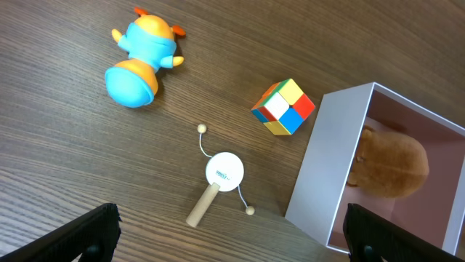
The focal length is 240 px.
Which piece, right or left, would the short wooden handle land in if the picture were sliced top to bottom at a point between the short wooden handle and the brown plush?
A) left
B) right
A)

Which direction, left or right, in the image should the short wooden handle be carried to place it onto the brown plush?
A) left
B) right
B)

